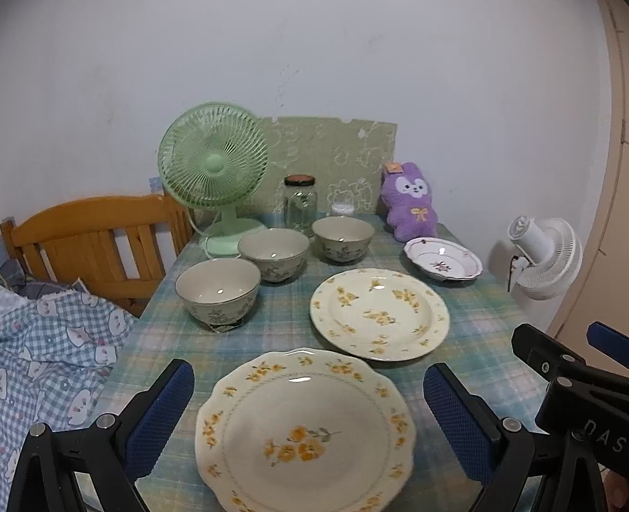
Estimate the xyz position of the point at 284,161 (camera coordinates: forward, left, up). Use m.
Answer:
(0.712, 0.078, 0.250)

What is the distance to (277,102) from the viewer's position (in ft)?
2.086

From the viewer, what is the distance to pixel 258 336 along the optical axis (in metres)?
0.385

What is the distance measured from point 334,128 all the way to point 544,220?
763mm

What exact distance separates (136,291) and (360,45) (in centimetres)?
100.9

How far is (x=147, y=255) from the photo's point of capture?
768 mm

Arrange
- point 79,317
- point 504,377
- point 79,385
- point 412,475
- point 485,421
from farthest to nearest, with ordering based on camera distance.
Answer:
point 79,317
point 79,385
point 504,377
point 412,475
point 485,421

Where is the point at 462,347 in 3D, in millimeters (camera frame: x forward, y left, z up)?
(362, -222, -132)

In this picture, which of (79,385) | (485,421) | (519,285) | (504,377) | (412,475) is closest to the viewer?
(485,421)

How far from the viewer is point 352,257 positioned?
0.539 meters

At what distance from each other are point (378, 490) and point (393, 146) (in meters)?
0.745

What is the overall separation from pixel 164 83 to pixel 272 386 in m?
0.754

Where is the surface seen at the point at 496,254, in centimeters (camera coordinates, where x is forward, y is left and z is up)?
(89.5, -67.7, 2.0)

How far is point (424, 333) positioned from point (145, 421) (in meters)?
0.354

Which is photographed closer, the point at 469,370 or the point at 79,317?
the point at 469,370

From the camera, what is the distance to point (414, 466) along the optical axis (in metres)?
0.214

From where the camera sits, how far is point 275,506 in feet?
0.553

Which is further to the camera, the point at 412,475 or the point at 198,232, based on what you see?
the point at 198,232

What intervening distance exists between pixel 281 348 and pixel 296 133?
540mm

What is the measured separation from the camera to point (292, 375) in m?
0.304

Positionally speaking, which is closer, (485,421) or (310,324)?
(485,421)

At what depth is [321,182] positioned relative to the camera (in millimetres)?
748

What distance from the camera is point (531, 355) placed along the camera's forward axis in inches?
4.16
